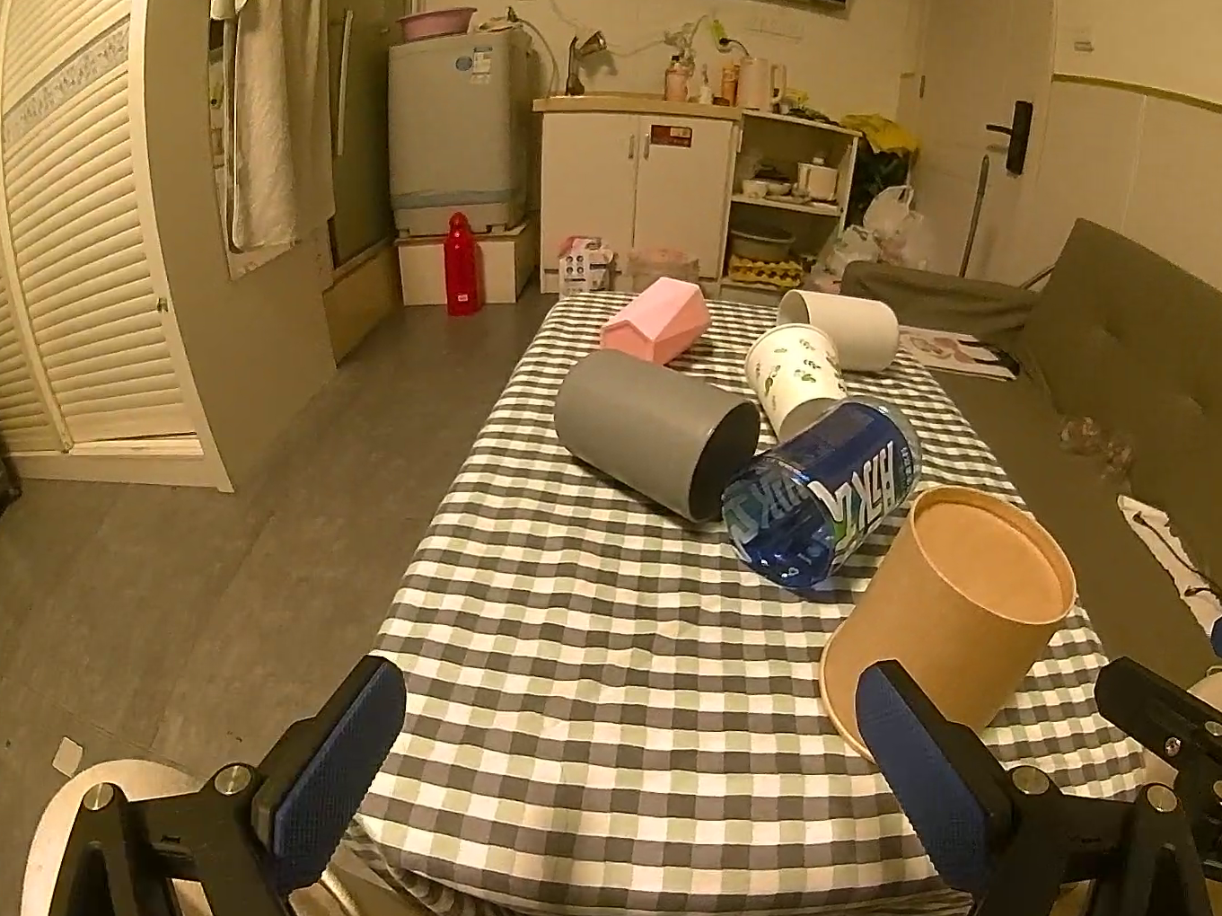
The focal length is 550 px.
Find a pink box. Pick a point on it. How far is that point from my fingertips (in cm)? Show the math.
Where the fingertips would meet: at (627, 649), depth ≈ 13.1 cm
Pink box: at (666, 319), depth ≈ 41.4 cm
Ahead = object depth - fingertip depth = 41.4 - 13.1 = 28.3 cm
Right of the fingertips ≈ 3.0 cm
Down from the fingertips ≈ -18.0 cm
Straight-line distance = √(ahead² + right² + down²) = √(28.3² + 3.0² + (-18.0)²) = 33.7 cm
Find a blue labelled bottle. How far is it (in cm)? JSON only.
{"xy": [811, 497], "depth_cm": 22.7}
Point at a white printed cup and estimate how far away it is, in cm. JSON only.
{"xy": [791, 367], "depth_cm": 34.1}
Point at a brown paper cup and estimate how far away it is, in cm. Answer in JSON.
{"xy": [936, 578], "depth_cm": 15.3}
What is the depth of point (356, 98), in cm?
128.3
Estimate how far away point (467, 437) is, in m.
1.26
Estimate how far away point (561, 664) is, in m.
0.22
